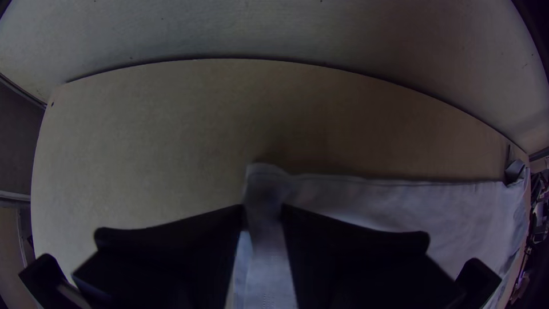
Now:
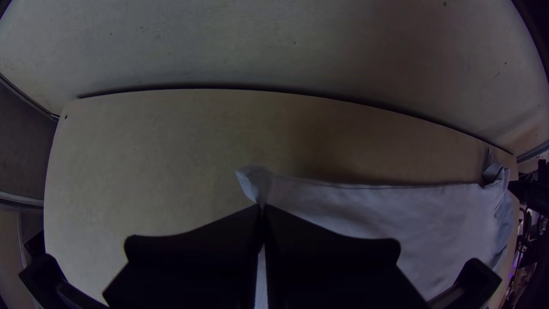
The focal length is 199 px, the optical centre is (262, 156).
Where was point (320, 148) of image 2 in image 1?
[351, 133]
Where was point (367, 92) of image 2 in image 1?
[398, 71]
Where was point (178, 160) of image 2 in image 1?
[169, 147]
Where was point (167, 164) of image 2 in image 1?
[156, 153]
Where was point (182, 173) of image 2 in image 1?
[174, 164]
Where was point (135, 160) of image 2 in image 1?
[120, 149]
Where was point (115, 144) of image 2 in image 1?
[99, 130]
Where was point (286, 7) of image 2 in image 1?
out of view
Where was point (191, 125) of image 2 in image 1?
[188, 103]
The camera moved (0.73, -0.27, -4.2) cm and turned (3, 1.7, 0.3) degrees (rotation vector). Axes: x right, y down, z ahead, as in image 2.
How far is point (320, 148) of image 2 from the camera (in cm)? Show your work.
In image 1: (351, 133)
Lens distortion: too large to triangulate
Depth ≈ 18.1 cm
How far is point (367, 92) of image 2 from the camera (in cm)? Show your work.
In image 1: (398, 71)
Lens distortion: too large to triangulate
Depth ≈ 19.7 cm
